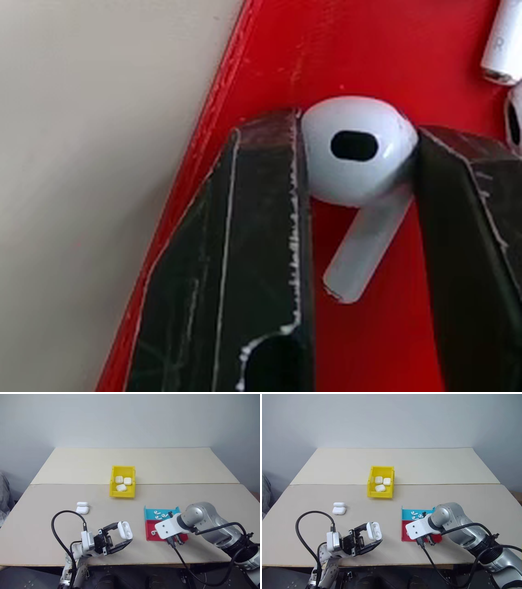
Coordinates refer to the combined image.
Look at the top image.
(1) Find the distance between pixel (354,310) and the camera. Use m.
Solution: Somewhere near 0.12 m.
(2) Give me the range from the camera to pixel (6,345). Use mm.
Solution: I'd estimate 116 mm.
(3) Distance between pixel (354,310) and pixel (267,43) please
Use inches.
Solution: Roughly 2 in.
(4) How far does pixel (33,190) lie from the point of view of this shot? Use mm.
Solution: Somewhere near 107 mm.
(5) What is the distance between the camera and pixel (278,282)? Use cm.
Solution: It's 7 cm away.
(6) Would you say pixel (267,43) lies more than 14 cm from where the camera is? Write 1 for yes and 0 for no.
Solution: 0
